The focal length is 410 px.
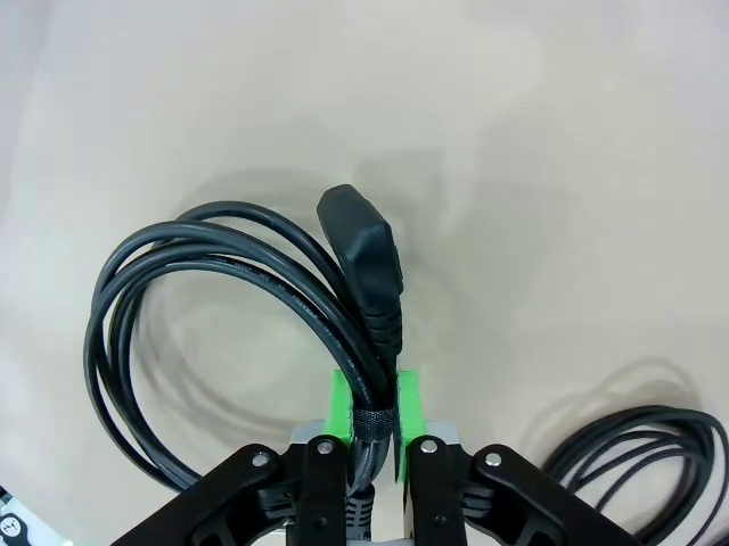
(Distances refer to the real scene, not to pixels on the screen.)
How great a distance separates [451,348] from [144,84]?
19.8 centimetres

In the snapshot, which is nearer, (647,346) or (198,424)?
(647,346)

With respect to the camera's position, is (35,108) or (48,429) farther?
(48,429)

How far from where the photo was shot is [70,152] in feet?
0.614

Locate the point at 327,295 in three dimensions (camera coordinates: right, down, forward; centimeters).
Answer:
(-1.3, 0.4, 14.0)

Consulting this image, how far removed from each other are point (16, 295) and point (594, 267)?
0.359 m

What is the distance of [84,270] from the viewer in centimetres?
20.5

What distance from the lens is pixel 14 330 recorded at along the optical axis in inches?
9.23

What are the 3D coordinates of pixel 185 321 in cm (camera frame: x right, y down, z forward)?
(-9.4, 1.9, 20.0)

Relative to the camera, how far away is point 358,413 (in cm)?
14.7

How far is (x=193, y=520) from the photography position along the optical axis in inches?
3.17

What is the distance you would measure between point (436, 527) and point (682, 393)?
173 mm

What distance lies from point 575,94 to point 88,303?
10.90 inches

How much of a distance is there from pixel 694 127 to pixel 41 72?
362mm

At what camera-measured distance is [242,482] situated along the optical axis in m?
0.094

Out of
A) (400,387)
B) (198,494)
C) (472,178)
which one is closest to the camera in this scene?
(198,494)

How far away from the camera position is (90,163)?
186 mm

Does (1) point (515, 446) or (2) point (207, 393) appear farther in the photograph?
(2) point (207, 393)

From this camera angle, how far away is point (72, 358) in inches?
8.90

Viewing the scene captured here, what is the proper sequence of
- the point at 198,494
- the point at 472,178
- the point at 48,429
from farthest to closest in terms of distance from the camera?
the point at 48,429, the point at 472,178, the point at 198,494

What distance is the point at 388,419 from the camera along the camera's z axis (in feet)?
0.485

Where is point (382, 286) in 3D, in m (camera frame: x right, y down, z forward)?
(0.005, 0.001, 0.129)

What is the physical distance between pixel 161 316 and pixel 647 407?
255mm
